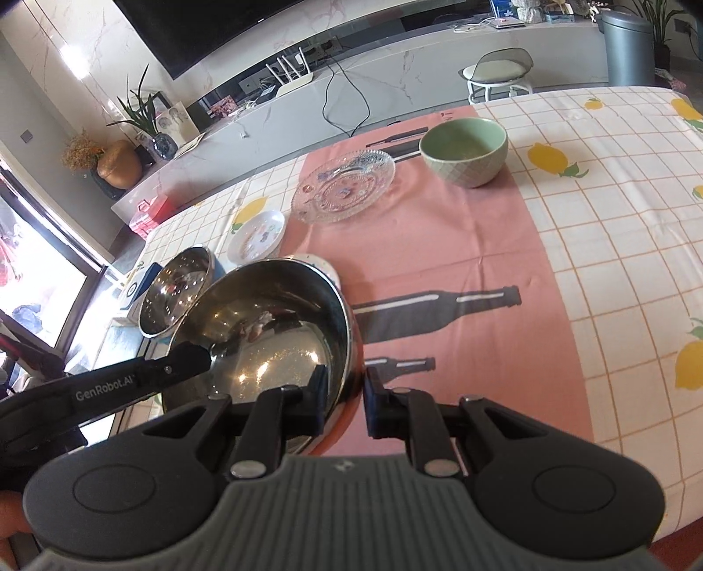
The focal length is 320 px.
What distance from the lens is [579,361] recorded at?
7.63 inches

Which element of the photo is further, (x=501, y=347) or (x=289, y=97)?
(x=289, y=97)

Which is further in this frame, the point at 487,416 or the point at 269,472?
the point at 487,416

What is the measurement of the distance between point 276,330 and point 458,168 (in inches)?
9.16

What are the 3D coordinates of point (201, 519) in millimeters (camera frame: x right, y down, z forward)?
(-23, 36, 40)

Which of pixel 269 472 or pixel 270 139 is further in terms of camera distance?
pixel 270 139

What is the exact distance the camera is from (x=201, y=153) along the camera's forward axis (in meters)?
1.590

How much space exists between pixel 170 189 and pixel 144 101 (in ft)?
2.032

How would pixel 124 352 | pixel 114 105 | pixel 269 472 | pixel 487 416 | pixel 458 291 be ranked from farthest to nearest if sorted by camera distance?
pixel 114 105 > pixel 124 352 > pixel 458 291 > pixel 487 416 > pixel 269 472

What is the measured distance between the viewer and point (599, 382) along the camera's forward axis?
0.178m

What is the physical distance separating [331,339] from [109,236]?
270.0 centimetres

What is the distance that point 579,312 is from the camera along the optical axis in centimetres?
21.3

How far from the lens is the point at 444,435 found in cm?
6.9

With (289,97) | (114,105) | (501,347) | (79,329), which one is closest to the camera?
(501,347)

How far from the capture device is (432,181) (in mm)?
370

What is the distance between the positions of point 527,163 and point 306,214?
0.957 ft

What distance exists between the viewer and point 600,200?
0.826ft

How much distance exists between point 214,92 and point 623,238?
6.555 ft

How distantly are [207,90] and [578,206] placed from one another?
76.87 inches

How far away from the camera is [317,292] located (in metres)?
0.173

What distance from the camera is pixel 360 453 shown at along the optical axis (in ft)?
0.724

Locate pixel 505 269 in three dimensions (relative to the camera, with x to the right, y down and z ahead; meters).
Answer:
(0.140, -0.023, 0.264)

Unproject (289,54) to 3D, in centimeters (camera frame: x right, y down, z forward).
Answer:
(-28.1, -121.1, 131.0)
